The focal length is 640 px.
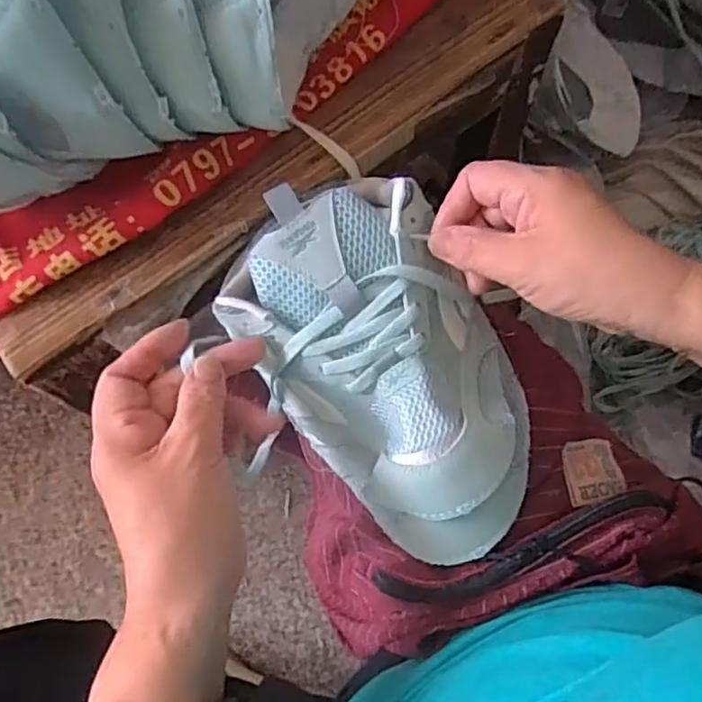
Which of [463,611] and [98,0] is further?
[463,611]

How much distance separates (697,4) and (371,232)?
1.958 ft

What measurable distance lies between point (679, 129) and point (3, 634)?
931 millimetres

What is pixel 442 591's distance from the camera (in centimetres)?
35.3

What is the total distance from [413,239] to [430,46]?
0.16 m

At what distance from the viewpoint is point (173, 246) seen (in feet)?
1.30

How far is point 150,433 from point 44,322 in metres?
0.12

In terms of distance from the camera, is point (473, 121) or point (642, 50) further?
point (642, 50)

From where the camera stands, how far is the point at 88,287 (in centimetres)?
39.1

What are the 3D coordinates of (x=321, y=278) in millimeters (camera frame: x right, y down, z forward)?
(-16, -39, 355)

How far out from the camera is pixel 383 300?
35.4 cm

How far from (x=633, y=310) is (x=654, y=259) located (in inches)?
1.00

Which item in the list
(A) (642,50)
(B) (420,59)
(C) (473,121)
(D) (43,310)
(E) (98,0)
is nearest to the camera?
(E) (98,0)

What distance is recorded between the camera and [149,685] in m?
0.27

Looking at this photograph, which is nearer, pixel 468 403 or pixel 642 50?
pixel 468 403

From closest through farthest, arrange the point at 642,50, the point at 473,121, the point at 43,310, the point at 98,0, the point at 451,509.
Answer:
1. the point at 98,0
2. the point at 451,509
3. the point at 43,310
4. the point at 473,121
5. the point at 642,50

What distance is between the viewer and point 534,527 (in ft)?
1.17

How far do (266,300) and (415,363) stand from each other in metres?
0.09

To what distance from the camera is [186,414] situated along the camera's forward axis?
0.32 metres

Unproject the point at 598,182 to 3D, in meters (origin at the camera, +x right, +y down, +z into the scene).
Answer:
(0.319, -0.217, 0.816)

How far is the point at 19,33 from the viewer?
0.28m

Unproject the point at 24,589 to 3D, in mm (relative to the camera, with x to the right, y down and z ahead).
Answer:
(-394, 290, 799)

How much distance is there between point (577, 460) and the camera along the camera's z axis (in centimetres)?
38.9
